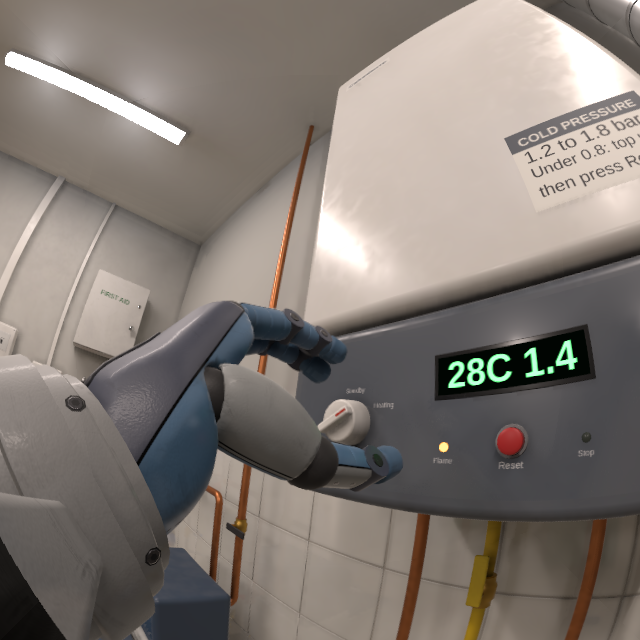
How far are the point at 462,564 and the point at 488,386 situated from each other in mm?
390

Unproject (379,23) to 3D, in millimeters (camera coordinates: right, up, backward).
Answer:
(208, 1038, -729)

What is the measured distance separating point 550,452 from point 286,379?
0.737m

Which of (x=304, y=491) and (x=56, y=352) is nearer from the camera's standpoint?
(x=304, y=491)

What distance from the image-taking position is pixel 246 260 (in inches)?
52.99

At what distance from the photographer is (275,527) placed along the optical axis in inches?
25.67

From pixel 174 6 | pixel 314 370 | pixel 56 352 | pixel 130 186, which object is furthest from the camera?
pixel 130 186

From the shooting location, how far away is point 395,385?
222mm

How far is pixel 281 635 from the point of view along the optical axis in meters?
0.486

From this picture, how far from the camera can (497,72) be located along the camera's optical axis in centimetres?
22.6

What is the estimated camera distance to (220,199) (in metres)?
1.713

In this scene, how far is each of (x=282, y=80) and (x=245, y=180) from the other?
65.1cm

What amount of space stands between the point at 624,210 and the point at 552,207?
5.3cm

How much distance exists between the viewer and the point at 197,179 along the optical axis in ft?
5.114

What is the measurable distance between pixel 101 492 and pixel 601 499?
19.7cm

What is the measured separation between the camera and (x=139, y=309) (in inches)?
64.79

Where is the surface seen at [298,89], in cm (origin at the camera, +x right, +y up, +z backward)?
(-8.8, 94.5, -103.7)

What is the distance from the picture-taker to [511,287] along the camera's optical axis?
0.604 ft

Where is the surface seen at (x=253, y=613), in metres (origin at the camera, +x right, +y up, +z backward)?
(-0.183, -0.808, -0.576)

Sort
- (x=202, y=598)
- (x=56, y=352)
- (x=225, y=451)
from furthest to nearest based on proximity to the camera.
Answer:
1. (x=56, y=352)
2. (x=202, y=598)
3. (x=225, y=451)

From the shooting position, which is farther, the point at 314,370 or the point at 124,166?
the point at 124,166

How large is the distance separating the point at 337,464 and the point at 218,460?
3.378 ft

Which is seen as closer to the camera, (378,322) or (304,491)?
(378,322)
